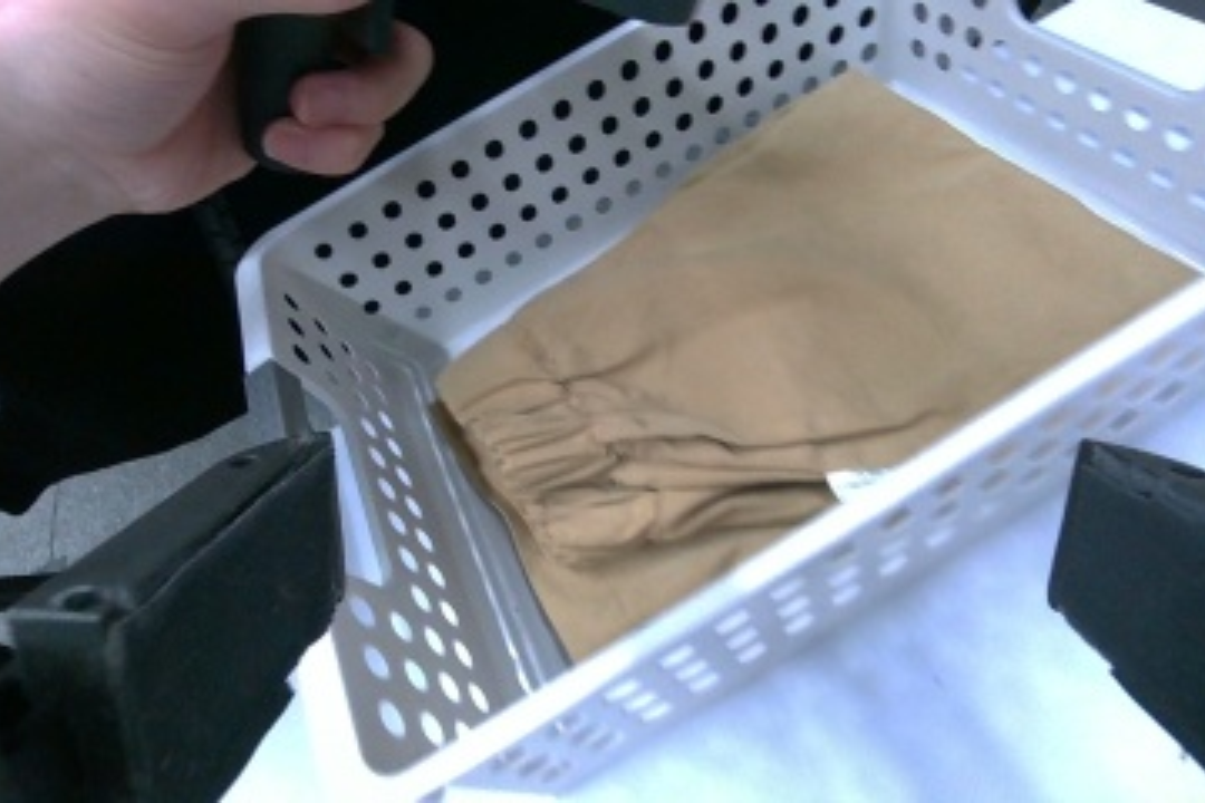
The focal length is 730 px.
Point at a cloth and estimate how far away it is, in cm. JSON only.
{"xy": [865, 276], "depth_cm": 25.4}
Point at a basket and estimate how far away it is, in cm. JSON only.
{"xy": [406, 262], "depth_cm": 28.7}
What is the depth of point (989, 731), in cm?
18.8
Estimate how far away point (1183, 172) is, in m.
0.226
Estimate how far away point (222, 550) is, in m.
0.064
